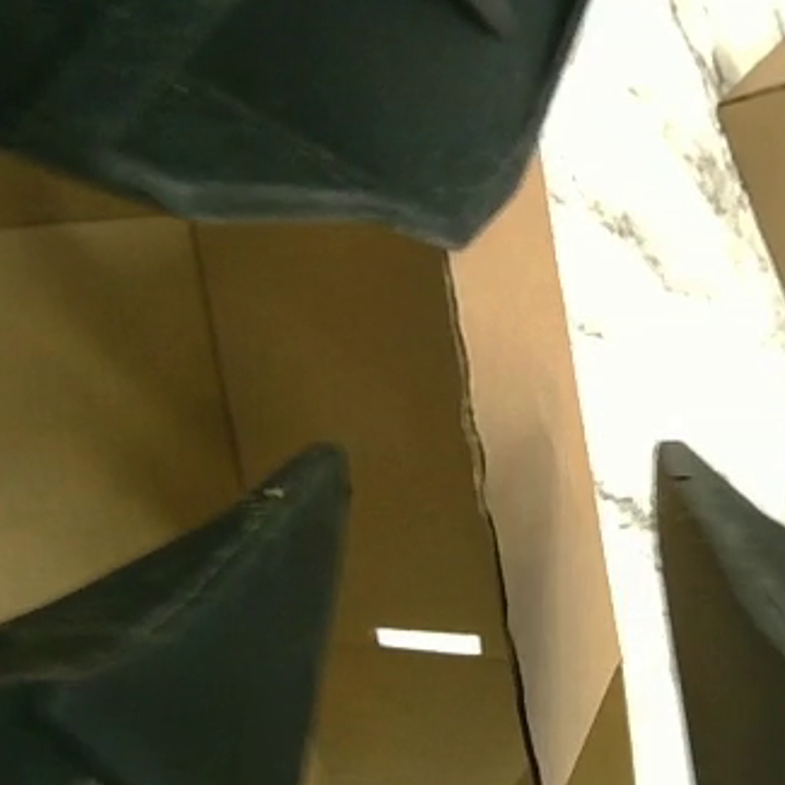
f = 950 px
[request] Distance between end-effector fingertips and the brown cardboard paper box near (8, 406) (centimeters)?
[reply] I estimate 11.5 centimeters.
